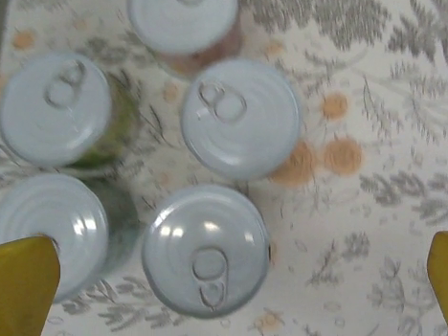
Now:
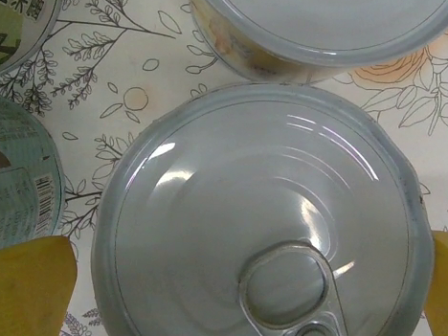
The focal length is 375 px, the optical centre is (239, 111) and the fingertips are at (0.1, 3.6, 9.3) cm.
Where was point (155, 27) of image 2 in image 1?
[175, 144]
